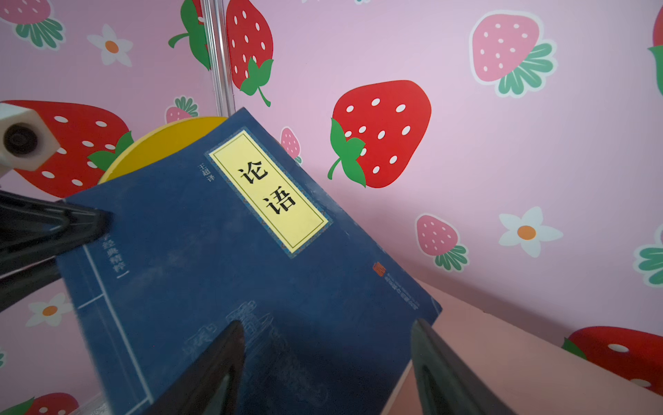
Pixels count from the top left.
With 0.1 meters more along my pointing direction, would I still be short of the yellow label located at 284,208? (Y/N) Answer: N
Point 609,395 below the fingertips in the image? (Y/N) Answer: Y
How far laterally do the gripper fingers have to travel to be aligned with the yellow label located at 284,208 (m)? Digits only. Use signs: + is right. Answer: -0.026
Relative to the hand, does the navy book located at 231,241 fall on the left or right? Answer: left
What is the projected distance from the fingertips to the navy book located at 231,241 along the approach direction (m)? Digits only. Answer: 0.050
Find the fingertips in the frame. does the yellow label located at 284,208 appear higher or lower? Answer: higher
